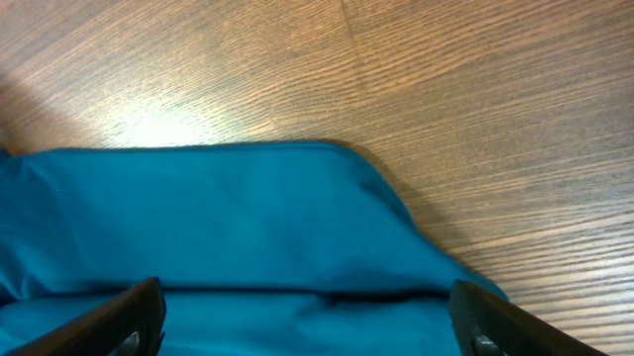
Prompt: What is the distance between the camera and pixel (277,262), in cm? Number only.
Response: 27.0

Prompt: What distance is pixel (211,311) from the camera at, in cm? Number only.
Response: 28.8

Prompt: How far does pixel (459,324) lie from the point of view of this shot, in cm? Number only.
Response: 9.0

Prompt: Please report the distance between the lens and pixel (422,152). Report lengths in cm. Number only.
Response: 22.4

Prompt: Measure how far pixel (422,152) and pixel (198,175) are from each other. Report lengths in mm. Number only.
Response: 184

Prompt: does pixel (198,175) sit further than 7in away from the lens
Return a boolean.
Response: true

